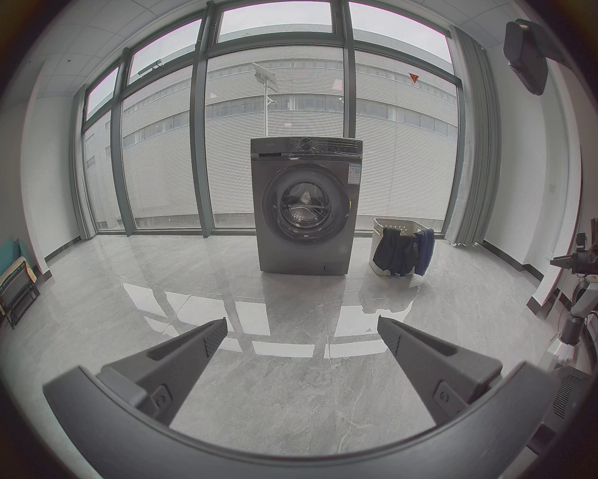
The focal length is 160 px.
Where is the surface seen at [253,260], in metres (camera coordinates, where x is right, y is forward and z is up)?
(-0.352, 1.246, -0.164)

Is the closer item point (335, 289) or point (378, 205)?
point (335, 289)

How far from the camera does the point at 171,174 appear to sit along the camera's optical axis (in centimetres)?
147.6

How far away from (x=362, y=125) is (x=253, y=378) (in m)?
1.976

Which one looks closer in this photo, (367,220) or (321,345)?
(321,345)

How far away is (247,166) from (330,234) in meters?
1.124

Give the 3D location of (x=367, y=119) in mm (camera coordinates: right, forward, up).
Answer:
(670, 1277, 1160)

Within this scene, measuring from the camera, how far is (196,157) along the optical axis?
1320 mm

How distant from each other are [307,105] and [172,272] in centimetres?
182.6

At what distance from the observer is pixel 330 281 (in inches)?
39.85

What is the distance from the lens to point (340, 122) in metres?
1.276

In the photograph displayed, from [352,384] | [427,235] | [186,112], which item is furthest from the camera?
[186,112]

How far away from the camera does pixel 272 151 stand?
2.469ft

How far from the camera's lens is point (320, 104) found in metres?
1.211

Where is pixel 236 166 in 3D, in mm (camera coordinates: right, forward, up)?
(-616, 1482, 736)

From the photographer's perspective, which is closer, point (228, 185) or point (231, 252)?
point (231, 252)

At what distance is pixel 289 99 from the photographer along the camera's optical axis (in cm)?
120.2

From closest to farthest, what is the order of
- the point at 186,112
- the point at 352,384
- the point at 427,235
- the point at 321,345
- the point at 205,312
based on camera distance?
the point at 352,384 < the point at 321,345 < the point at 205,312 < the point at 427,235 < the point at 186,112

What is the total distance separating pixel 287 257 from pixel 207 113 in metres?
1.647

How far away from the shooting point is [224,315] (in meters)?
0.738

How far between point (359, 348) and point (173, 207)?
87.92 inches

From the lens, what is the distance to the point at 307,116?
126.8 cm

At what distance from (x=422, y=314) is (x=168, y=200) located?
8.474ft
